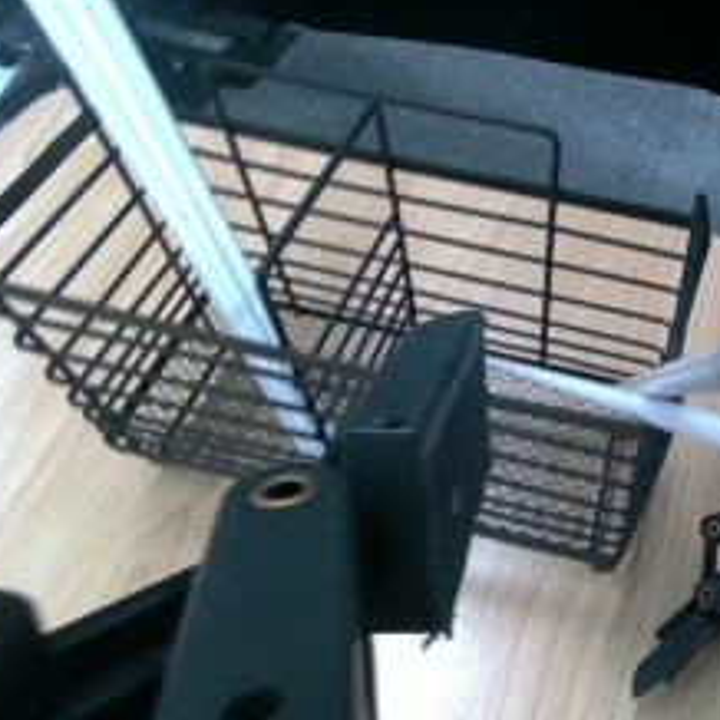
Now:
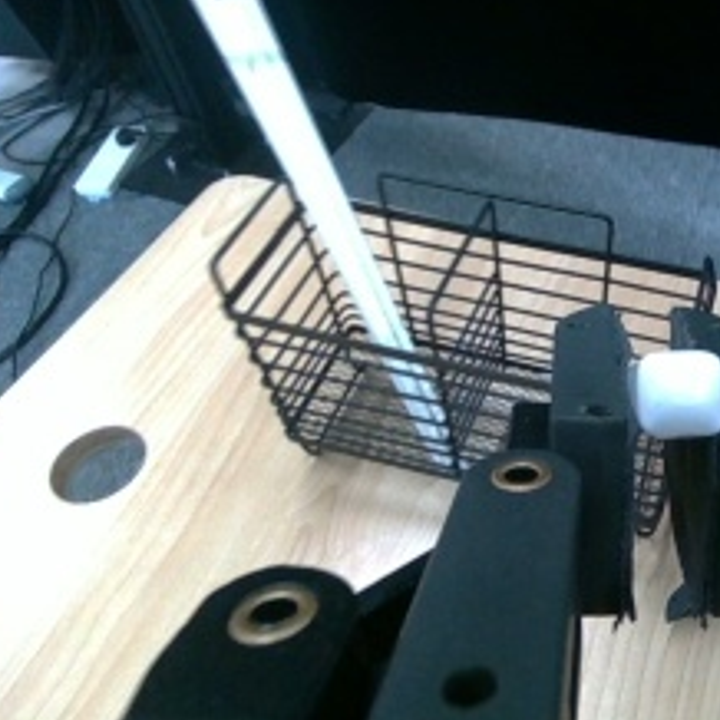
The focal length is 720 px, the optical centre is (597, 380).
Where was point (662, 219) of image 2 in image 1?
[620, 163]
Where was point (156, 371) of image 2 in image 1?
out of view
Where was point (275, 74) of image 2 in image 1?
out of view
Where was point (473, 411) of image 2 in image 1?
hidden
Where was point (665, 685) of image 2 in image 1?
out of view
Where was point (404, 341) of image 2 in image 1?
[263, 313]
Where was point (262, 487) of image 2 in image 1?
[83, 509]
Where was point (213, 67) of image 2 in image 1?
out of view
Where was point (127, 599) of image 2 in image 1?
out of view
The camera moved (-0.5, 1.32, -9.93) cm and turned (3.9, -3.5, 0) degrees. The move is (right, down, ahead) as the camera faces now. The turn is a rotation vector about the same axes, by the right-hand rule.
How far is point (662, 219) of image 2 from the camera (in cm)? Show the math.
Match in image 1: (620, 163)
Lens distortion: small
Corrected for the turn = (620, 163) rotated by (-3.9, 3.5, 0) degrees = (663, 215)
Disparity in y = 215 - 219 = -4 px, too small to triangulate
Estimated depth ~ 147.8 cm
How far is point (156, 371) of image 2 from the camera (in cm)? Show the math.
Match in image 1: out of view, so can't triangulate
Estimated depth ~ 44.2 cm
